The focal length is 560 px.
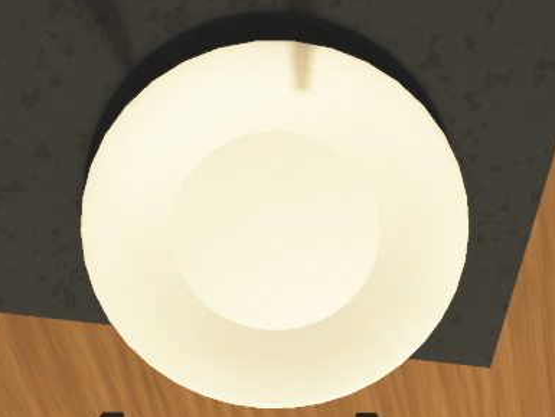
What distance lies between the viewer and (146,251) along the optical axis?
0.29 m

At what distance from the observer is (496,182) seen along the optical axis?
0.967 ft

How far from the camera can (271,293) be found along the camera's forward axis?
30.7cm

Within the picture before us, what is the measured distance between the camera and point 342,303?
309 millimetres

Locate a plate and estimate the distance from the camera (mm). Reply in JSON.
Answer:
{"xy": [274, 224], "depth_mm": 296}

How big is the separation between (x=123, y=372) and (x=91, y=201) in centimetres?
11.1

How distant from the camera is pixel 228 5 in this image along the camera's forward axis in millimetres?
271

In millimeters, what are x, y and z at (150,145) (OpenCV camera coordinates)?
(-61, -30, 275)

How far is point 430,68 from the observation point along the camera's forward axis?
0.915 feet

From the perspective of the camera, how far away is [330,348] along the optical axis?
0.31 meters

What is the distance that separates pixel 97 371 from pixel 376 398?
0.17 metres

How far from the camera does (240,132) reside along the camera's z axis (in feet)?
0.93

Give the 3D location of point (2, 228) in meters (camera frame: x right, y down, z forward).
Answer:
(-0.147, 0.011, 0.300)
